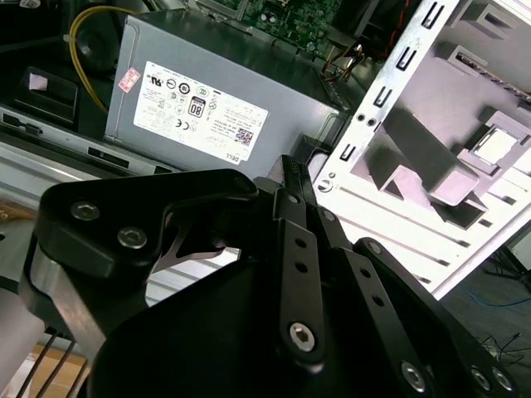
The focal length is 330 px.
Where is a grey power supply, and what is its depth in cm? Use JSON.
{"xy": [209, 97], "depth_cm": 20.1}
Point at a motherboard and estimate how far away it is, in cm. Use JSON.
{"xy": [299, 22], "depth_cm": 30.4}
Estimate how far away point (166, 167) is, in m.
0.220
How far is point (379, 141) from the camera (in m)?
0.372
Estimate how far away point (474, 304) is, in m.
1.789
